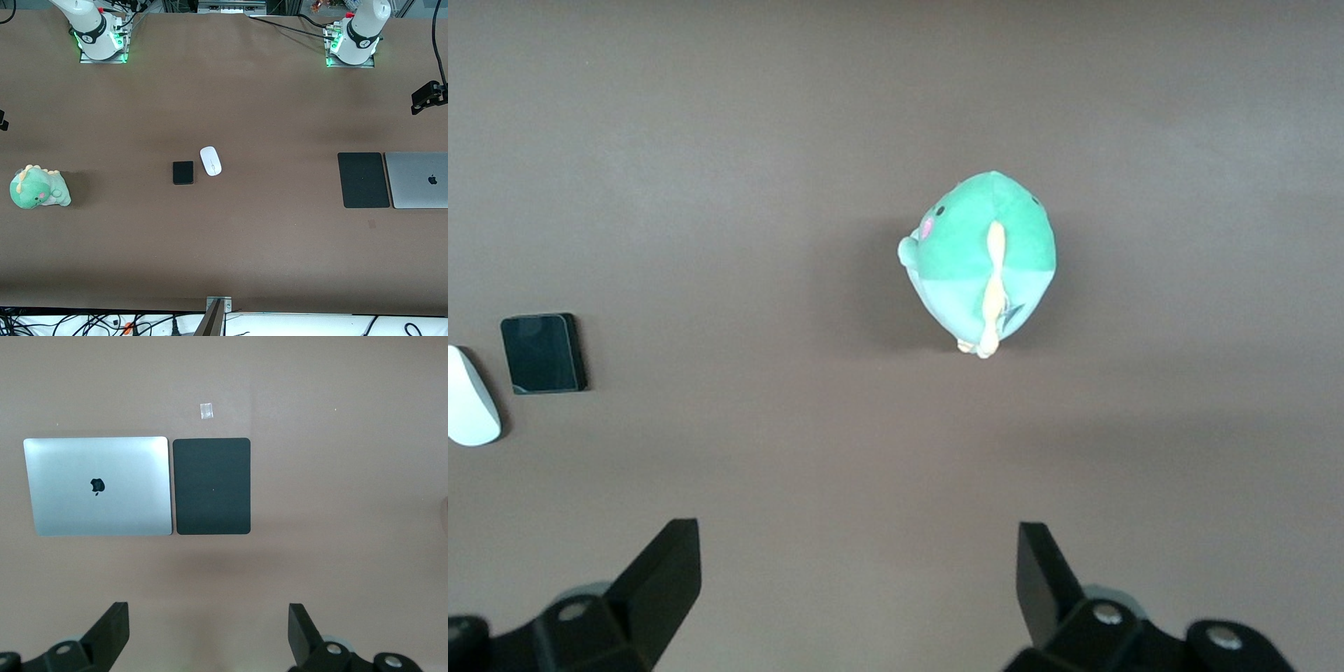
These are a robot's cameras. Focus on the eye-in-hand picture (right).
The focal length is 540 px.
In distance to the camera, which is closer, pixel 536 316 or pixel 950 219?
pixel 950 219

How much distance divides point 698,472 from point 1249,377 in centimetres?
59.9

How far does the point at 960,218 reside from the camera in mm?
380

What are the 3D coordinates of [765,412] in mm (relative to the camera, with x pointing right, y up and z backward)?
(-145, -80, -586)

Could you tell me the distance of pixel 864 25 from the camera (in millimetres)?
515

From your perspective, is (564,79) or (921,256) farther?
(564,79)

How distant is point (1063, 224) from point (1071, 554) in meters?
0.359

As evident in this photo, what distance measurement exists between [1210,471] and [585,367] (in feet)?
2.244

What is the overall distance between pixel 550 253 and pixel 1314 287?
0.786 m

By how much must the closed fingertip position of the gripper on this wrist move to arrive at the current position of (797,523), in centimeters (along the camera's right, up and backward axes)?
(-10.4, -14.9, -44.3)

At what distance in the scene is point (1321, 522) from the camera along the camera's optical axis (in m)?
0.581

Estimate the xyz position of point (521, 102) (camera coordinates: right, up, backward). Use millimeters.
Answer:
(-381, 237, -540)

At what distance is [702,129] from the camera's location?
0.538 meters

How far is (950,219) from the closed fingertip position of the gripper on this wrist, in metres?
0.266

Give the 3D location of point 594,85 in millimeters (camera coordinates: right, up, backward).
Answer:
(-304, 251, -535)

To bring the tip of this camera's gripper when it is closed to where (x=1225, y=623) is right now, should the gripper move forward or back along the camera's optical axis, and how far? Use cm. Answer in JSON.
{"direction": "back", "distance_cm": 6.3}

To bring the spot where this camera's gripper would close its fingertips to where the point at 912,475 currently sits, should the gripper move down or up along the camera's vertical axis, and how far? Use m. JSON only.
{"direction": "down", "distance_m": 0.090}

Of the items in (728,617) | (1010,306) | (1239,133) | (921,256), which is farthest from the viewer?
(728,617)

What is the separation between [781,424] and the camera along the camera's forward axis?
1.928 ft

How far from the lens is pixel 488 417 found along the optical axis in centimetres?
58.9

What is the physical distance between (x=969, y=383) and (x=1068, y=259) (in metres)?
0.161

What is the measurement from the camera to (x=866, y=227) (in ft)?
1.799

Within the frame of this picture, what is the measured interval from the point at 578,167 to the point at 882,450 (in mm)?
430

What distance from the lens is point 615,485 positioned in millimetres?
608

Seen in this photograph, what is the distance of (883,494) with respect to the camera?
596 millimetres

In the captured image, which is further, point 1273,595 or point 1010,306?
point 1273,595

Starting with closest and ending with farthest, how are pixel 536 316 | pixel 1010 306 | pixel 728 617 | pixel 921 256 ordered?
1. pixel 1010 306
2. pixel 921 256
3. pixel 536 316
4. pixel 728 617
